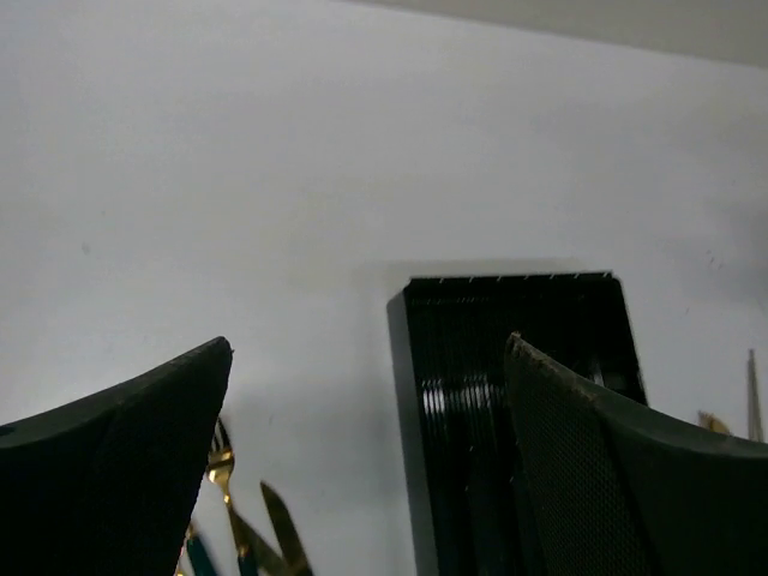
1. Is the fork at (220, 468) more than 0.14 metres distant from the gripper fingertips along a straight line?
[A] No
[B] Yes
B
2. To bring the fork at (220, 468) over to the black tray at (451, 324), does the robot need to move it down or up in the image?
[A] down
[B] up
B
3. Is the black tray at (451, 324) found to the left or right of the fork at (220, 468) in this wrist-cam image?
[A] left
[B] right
B
